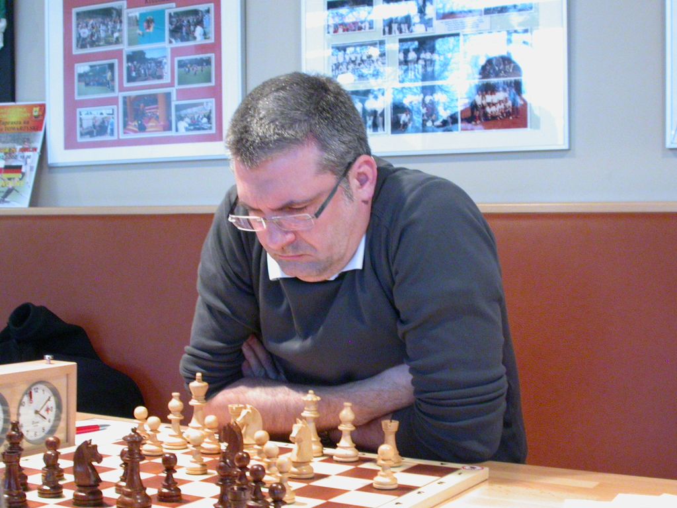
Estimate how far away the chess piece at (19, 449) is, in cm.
111.1
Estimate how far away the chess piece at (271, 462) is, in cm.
117.0
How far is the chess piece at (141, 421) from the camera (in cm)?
138.0
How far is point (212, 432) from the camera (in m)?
1.310
